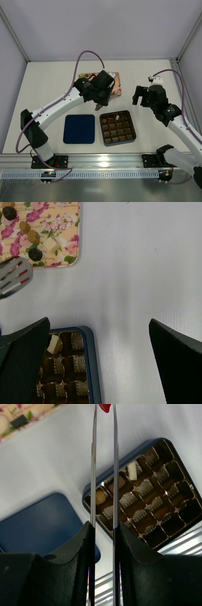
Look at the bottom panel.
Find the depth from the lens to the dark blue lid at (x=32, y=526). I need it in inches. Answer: 13.7 in
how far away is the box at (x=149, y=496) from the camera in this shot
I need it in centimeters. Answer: 31.7 cm
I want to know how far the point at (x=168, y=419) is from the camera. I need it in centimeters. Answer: 30.8 cm
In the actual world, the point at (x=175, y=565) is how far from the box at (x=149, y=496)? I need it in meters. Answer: 0.298 m
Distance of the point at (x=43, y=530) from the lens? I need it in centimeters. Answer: 35.4 cm
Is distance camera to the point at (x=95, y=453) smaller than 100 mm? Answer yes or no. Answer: No
